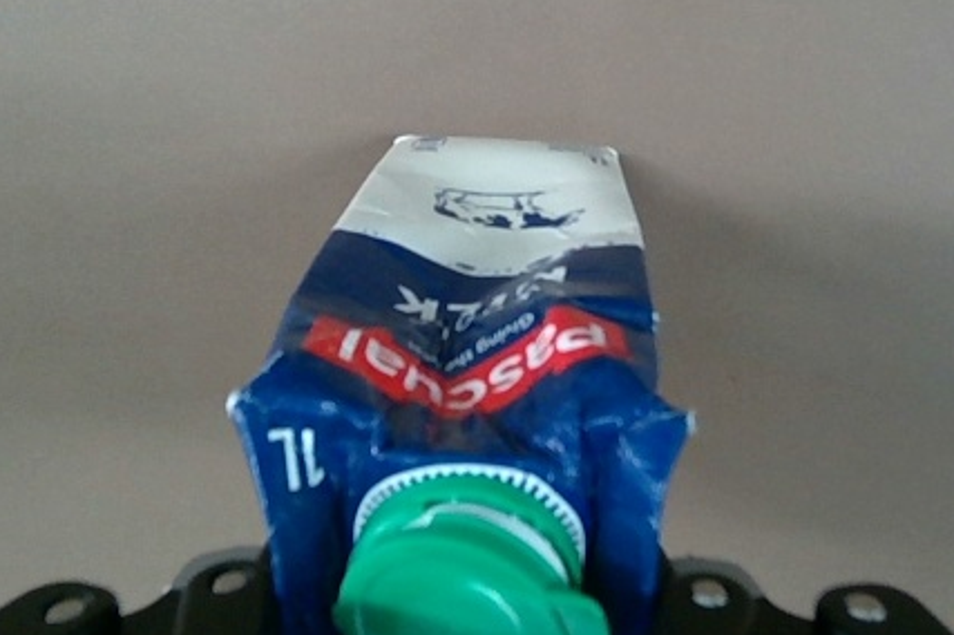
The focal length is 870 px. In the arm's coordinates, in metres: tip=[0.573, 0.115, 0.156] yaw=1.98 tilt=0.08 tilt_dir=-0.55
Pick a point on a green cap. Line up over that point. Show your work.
Green cap: at (474, 615)
Spot straight below the gripper: (526, 293)
Error right in the image: about 0.007 m (measured parallel to the ground, though from here the point appears left of the landing spot)
Error up in the image: about 0.020 m (measured parallel to the ground, though from here the point appears below the landing spot)
Image right, in the arm's axes = (cos(yaw), sin(yaw)) = (cos(1.98), sin(1.98)) = (-0.398, 0.917)
Image up, in the arm's axes = (-sin(yaw), cos(yaw)) = (-0.917, -0.398)
Move = error right * image right + error up * image up = 0.007 * (-0.398, 0.917) + 0.020 * (-0.917, -0.398) = (-0.021, -0.002) m
New position = tip + move = (0.573, 0.115) + (-0.021, -0.002) = (0.552, 0.113) m
Distance to move = sqrt((-0.021)^2 + (-0.002)^2) = 0.021 m
Lined up to begin with (within 0.02 m)? 0.021 >= 0.02, so no
